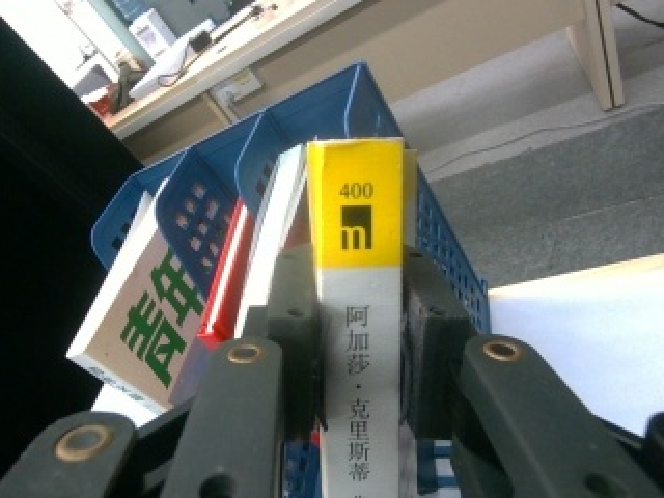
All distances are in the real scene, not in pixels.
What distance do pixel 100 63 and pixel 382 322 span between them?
483.1 cm

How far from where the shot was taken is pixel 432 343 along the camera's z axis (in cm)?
7.7

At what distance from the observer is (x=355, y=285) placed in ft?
0.276

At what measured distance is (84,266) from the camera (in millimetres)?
1605

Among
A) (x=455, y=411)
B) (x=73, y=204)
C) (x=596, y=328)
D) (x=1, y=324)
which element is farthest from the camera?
(x=73, y=204)

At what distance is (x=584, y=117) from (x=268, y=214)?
5.152 feet

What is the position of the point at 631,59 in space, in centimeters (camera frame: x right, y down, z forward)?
(103.2, -65.6, 160.0)

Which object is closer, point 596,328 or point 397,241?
point 397,241

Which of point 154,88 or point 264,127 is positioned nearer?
point 264,127

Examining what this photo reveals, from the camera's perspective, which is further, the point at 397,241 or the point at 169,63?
the point at 169,63

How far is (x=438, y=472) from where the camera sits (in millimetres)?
373

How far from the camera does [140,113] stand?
5.553 ft

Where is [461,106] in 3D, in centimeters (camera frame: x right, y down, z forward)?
(54.2, -59.7, 192.0)

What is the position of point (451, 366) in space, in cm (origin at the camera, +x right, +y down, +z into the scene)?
(2.0, 2.0, 7.8)

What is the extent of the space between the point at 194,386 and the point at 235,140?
0.196m

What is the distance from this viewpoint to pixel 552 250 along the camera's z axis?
1.257 meters

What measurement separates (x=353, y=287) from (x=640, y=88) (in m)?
1.795

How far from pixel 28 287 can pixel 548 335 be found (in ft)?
5.096

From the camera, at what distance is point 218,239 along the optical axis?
1.262ft

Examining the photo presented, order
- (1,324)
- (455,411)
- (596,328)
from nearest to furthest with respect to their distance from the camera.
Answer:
1. (455,411)
2. (596,328)
3. (1,324)

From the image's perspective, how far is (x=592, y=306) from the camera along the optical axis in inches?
16.00

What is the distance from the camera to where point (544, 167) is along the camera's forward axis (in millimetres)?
1469

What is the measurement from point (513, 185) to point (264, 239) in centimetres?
137.5
